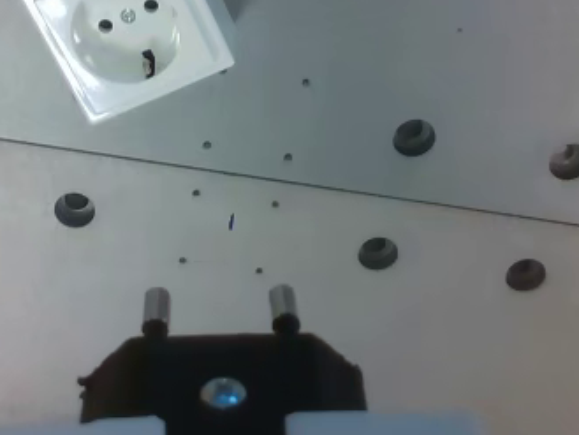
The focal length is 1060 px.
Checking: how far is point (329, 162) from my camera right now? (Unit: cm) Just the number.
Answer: 47.0
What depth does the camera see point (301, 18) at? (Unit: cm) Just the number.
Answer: 43.4
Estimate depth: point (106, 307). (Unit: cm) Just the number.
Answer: 49.9
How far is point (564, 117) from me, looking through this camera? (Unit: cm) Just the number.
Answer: 47.0
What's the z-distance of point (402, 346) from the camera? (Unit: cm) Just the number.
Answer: 52.5
